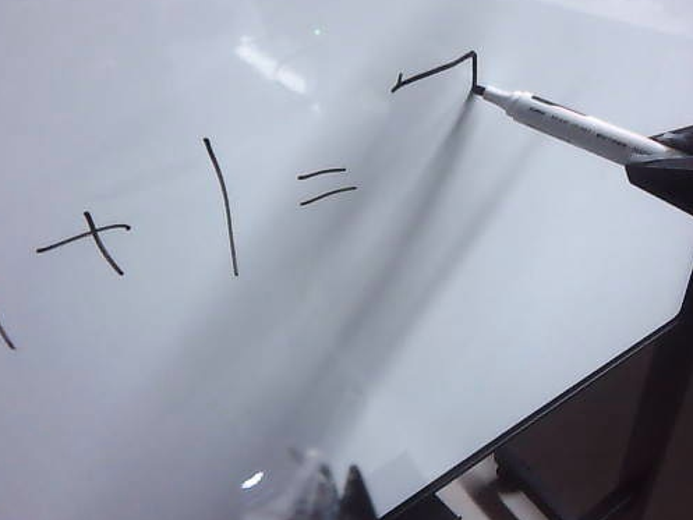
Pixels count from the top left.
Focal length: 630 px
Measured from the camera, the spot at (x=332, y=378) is 37.8 centimetres away.
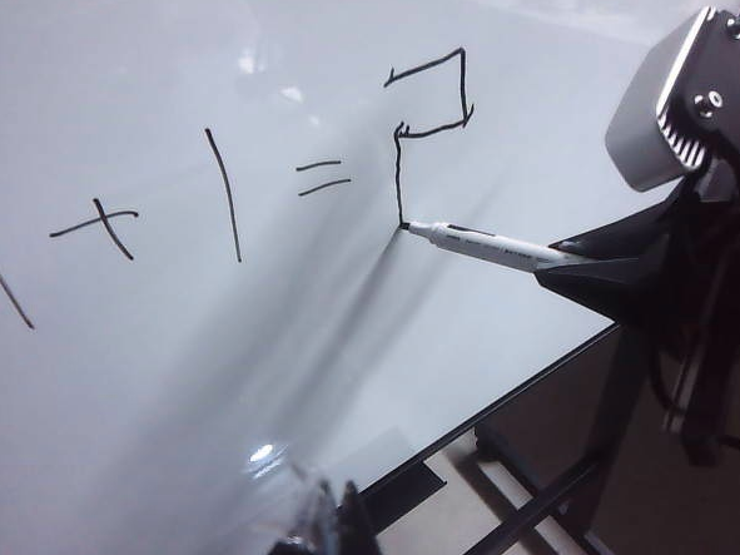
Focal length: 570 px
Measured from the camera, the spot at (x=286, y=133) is 26.6 centimetres away.
